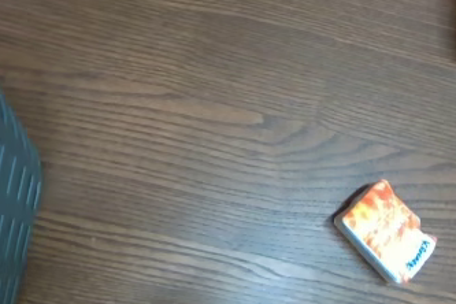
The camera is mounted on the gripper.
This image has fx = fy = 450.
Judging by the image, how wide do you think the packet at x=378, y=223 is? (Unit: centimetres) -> 7.6 cm
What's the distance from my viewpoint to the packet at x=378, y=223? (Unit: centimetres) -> 36.4 cm
